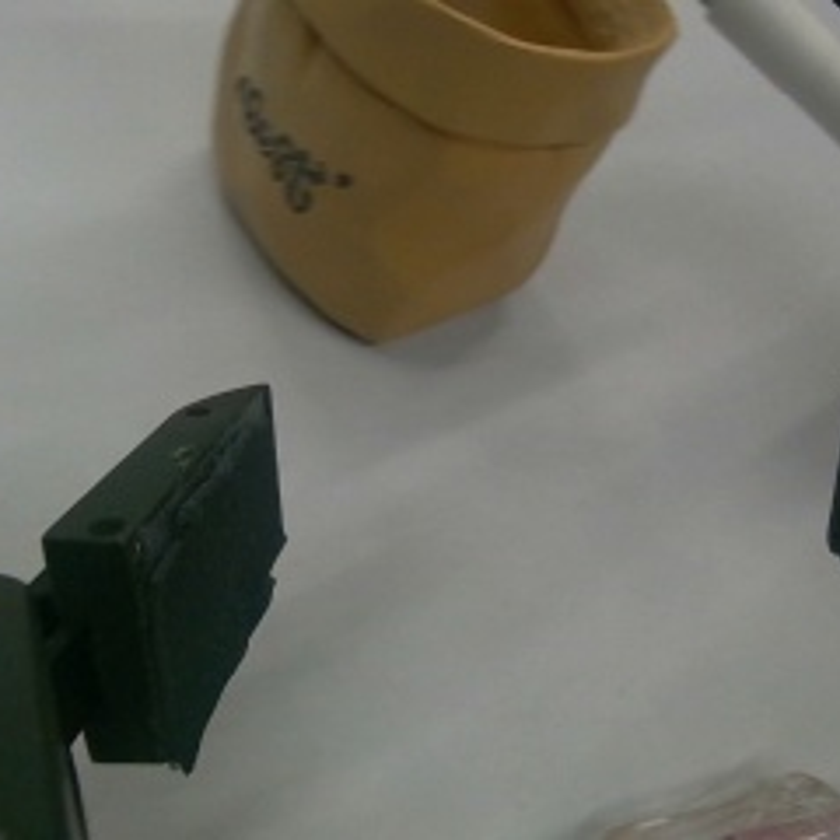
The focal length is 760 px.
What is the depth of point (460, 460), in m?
0.166
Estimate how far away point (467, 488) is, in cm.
16.2
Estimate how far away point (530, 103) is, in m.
0.125
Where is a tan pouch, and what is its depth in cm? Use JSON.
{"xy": [421, 113], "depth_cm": 12.6}
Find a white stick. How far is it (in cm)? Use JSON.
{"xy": [803, 64], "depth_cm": 13.9}
